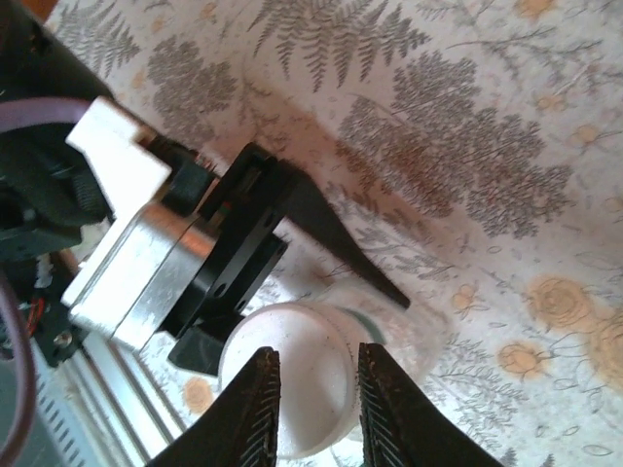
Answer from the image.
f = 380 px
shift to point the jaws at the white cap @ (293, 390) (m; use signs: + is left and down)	0.007, 0.004
